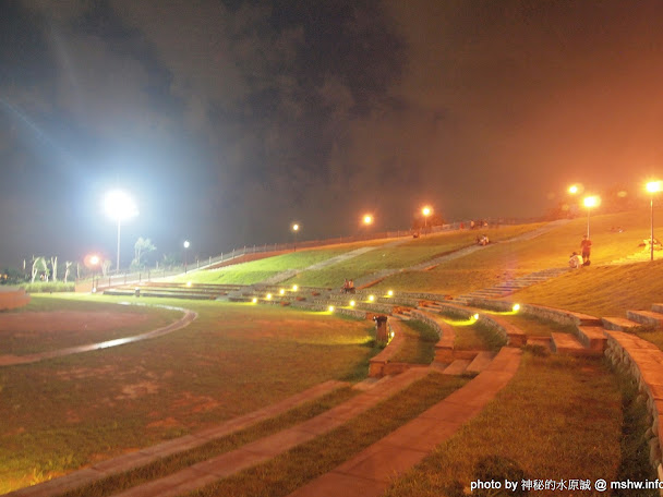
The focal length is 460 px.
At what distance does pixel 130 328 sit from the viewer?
15.4 m

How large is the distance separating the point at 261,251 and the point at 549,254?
1489 inches

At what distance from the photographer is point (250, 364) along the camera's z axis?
10406 mm

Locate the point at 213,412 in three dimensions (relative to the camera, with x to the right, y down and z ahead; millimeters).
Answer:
(-1798, 2496, 7057)

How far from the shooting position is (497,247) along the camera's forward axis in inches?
1405

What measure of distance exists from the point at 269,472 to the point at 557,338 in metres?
7.08

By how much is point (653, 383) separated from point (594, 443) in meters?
1.34

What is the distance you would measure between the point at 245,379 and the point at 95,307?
55.9ft

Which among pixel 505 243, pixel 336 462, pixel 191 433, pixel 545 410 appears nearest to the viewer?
pixel 336 462

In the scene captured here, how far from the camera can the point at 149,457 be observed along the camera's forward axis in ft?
15.8

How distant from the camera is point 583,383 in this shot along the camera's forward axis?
626 cm

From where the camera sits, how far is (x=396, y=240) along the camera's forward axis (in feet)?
182

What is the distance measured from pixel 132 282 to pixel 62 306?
23047 millimetres

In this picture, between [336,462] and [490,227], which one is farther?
[490,227]

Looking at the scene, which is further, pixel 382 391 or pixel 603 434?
pixel 382 391

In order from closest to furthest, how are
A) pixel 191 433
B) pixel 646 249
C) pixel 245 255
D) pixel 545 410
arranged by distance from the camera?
pixel 545 410
pixel 191 433
pixel 646 249
pixel 245 255

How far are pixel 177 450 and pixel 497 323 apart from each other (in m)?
9.19

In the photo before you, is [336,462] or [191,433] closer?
[336,462]

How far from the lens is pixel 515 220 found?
2509 inches

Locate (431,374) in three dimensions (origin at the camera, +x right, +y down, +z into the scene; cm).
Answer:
(163, 206, 758)

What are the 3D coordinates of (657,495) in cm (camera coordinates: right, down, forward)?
(213, 161, 304)

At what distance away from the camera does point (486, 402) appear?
526 cm

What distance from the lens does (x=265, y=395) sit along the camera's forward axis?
7.96m
